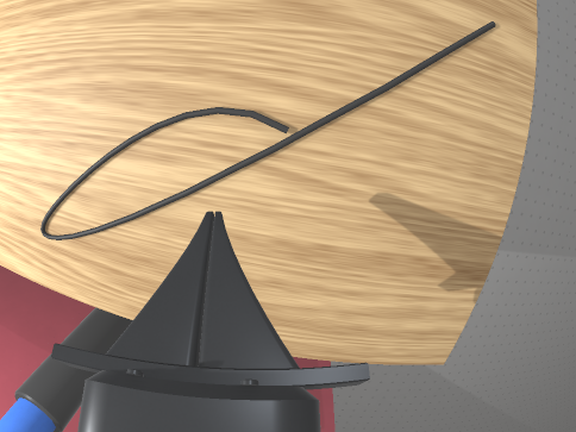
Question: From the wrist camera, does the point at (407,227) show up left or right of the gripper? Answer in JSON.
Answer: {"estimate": "right"}

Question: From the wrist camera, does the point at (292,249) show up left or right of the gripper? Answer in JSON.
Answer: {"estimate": "right"}

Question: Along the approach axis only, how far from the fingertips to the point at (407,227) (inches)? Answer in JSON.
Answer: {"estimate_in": 0.8}

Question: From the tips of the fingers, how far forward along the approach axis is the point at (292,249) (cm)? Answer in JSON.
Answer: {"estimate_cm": 2.0}

